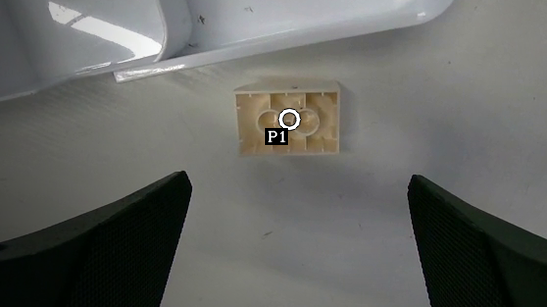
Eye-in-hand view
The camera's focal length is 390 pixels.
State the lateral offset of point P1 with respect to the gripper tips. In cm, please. It comes to 0.5 cm left.
